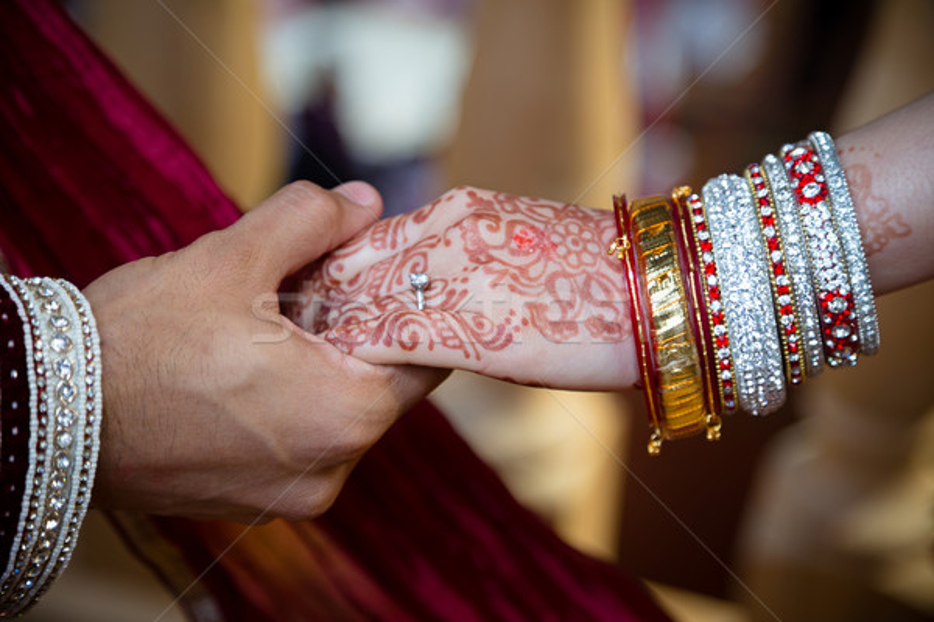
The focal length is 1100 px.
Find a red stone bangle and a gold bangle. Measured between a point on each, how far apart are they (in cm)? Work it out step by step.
Red stone bangle: at (696, 305), depth ≈ 29.9 cm
Gold bangle: at (662, 321), depth ≈ 29.8 cm
Gap in the image plane ≈ 1.0 cm
Depth gap = 29.9 - 29.8 = 0.1 cm
Total distance = √(gap in the image plane² + depth gap²) = √(1.0² + 0.1²) = 1.0 cm
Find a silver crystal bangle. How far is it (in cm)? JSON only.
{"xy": [746, 294], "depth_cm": 29.6}
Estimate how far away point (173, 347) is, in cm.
28.9
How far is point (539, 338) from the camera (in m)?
0.30
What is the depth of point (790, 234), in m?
0.30
